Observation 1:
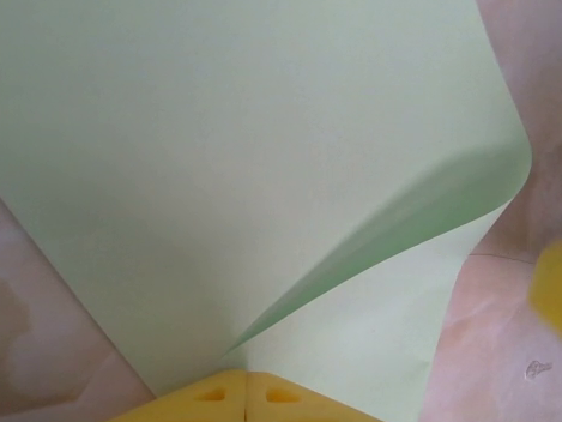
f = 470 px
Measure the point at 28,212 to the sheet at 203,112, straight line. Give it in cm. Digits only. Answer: 3.1
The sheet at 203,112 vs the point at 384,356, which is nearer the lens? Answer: sheet at 203,112
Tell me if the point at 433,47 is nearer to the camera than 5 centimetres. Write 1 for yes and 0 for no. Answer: 0
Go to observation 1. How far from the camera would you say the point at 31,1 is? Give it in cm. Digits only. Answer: 6.1
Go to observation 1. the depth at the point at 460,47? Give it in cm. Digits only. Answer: 10.5
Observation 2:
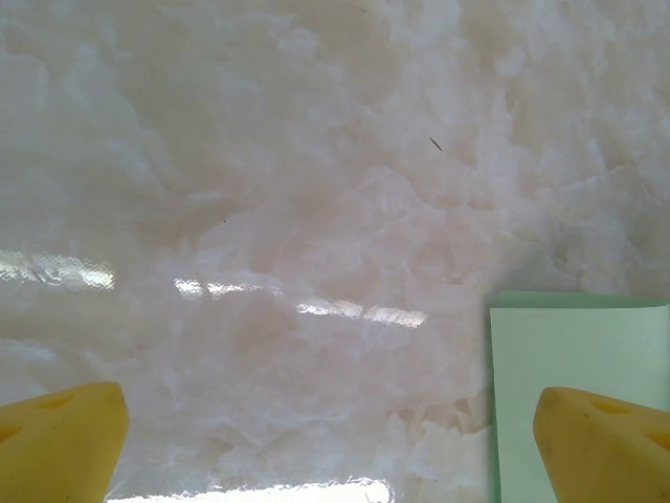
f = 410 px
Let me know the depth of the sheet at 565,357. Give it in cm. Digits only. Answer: 21.1
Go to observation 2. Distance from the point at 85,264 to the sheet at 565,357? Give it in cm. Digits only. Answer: 22.8
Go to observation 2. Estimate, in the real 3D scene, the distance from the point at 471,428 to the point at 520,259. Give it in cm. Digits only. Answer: 10.2
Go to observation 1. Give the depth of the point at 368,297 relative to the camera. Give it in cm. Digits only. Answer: 10.6
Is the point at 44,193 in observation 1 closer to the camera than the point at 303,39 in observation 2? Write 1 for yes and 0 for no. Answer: 1
